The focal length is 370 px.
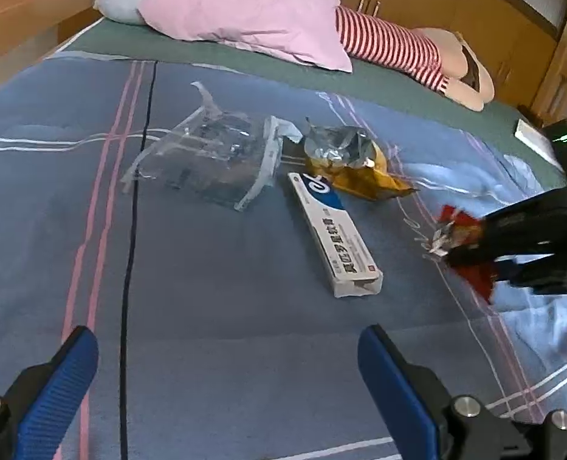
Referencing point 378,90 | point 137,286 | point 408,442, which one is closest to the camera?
point 408,442

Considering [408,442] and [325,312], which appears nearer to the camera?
[408,442]

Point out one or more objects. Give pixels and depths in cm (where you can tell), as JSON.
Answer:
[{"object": "yellow snack bag", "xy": [354, 165], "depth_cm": 34.2}, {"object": "white medicine box", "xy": [333, 235], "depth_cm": 30.3}, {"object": "clear plastic package", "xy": [205, 156]}]

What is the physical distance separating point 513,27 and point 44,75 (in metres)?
1.815

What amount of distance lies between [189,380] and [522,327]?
1.097 feet

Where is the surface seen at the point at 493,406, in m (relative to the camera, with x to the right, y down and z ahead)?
(0.176, 0.139, 0.243)

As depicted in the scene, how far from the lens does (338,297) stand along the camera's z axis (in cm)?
27.9

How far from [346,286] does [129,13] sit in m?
0.767

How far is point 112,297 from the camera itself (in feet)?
0.703

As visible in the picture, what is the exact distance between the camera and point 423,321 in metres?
0.289

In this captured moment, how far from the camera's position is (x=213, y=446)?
16.9 centimetres

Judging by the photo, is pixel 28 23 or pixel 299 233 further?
pixel 28 23

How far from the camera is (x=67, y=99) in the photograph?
14.93 inches

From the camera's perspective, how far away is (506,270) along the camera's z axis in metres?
0.281

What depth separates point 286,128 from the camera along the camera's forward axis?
0.316m

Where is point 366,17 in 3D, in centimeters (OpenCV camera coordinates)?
(27.5, -64.1, 98.9)

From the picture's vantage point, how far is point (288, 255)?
29.6 cm

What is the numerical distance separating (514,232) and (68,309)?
0.970ft
